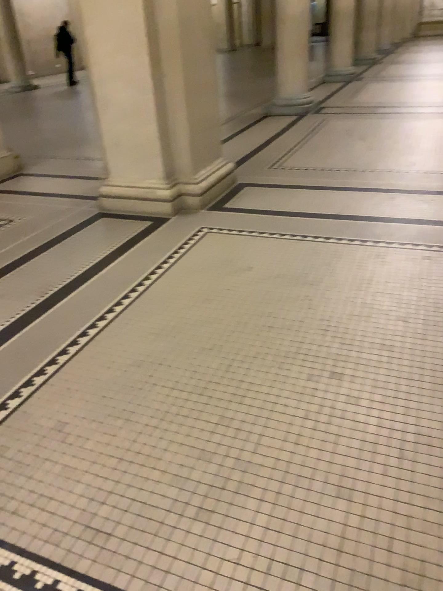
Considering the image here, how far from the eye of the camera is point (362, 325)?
7.84ft

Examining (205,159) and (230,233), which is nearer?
(230,233)

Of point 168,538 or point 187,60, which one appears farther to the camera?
point 187,60

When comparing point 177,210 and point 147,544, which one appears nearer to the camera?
point 147,544

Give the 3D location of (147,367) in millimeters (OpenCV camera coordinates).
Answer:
(-327, 351, 2213)

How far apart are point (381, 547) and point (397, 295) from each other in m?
1.49

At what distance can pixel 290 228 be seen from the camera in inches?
140

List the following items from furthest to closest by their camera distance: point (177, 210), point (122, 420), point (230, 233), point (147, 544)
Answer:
point (177, 210) → point (230, 233) → point (122, 420) → point (147, 544)

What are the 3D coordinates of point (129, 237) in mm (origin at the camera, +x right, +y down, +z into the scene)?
(-673, -378, 3627)

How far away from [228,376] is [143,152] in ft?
8.17

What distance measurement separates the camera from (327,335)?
2.34m

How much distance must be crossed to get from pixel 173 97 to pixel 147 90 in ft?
0.67

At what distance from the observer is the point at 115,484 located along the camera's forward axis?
1.65m

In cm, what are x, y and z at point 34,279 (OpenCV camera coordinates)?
(-118, -6, 313)

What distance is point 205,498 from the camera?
158cm

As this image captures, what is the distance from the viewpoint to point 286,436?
5.89ft

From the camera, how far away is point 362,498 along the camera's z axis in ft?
5.04

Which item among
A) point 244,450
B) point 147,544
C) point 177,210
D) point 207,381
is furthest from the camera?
point 177,210

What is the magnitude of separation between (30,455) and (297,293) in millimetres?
1565

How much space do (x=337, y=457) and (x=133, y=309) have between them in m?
1.41

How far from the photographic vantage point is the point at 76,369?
2232mm

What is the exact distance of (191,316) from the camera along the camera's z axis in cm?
258

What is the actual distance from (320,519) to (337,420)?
0.44m
